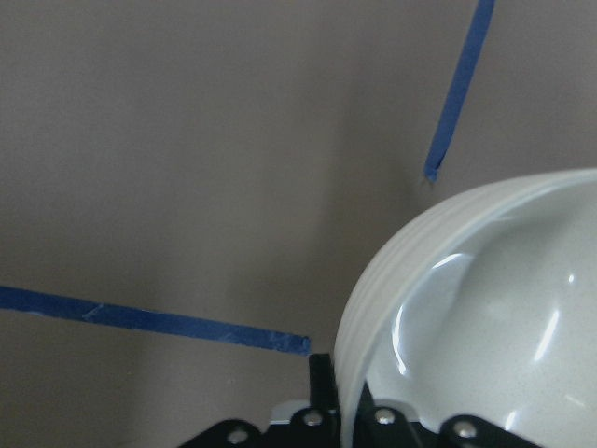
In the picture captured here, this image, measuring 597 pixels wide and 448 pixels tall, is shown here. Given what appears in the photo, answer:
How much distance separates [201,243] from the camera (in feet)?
0.66

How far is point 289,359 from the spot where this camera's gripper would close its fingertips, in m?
0.07

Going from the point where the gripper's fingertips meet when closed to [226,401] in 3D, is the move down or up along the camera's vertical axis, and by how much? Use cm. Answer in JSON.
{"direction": "down", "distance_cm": 3.1}

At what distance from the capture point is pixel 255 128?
197 mm

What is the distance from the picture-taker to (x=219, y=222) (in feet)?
0.66

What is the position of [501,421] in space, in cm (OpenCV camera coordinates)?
(9.8, 9.5, 21.0)

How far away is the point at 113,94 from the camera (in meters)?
0.18

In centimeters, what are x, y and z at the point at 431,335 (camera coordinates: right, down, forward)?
(6.5, 5.5, 21.6)

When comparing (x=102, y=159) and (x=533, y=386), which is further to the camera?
(x=533, y=386)

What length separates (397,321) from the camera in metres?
0.21

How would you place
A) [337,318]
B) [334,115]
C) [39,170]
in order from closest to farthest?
[39,170], [334,115], [337,318]

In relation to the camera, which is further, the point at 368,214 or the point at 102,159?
the point at 368,214

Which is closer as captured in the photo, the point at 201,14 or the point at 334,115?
the point at 201,14

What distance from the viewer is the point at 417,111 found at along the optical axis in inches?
8.45

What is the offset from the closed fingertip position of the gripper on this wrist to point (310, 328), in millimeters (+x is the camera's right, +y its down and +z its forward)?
(-8, -5, 62)

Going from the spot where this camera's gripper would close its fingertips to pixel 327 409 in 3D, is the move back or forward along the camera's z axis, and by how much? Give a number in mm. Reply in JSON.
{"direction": "back", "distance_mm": 41}

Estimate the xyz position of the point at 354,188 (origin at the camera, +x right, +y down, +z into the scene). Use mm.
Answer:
(26, -19, 214)

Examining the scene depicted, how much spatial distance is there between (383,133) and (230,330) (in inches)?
4.81

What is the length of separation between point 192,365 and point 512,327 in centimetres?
15.7

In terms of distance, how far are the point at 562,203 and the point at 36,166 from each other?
0.22 meters

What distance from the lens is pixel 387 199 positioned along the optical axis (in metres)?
0.22

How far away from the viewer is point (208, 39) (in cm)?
18.5

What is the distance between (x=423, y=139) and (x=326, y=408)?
5.77 inches

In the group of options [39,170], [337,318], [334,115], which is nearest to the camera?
[39,170]

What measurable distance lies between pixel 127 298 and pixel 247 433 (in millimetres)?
114

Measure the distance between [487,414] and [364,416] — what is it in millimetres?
131

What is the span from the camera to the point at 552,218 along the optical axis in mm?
192
